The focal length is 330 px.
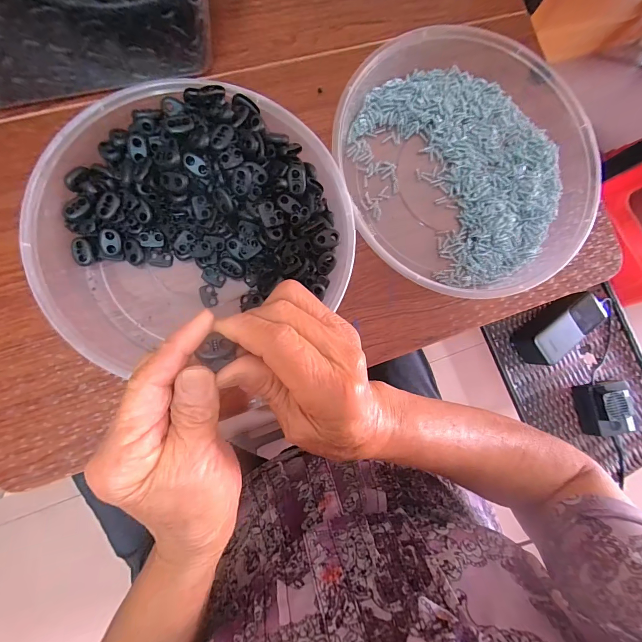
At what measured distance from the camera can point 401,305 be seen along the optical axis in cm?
29.8

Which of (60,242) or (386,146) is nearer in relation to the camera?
(60,242)

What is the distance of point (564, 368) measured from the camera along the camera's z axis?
0.561 meters

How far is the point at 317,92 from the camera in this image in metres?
0.309

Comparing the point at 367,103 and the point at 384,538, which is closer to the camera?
the point at 384,538

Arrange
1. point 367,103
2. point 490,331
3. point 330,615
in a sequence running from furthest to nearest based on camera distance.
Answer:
1. point 490,331
2. point 367,103
3. point 330,615

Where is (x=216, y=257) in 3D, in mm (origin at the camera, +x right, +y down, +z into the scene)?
(-84, -51, 270)

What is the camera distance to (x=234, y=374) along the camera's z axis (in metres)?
0.171

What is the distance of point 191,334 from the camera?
0.552 ft

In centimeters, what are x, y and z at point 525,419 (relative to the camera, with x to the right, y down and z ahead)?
(32.8, 15.8, 53.6)

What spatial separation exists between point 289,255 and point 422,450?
171 mm

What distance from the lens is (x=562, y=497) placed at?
24.0 centimetres

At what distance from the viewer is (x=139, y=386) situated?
0.155 m

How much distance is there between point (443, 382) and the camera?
35.08 inches

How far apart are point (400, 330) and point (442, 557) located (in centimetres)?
16.6

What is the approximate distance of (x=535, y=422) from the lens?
21.18 inches

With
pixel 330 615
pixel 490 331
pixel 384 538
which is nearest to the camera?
pixel 330 615

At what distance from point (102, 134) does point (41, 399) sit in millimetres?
205

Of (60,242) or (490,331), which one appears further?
(490,331)

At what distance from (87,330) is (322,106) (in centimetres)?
27.3

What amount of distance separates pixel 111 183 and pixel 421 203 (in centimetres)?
25.8

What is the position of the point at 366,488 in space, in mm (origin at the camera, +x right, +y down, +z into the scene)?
(39, 145, 290)

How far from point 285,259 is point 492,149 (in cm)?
23.0
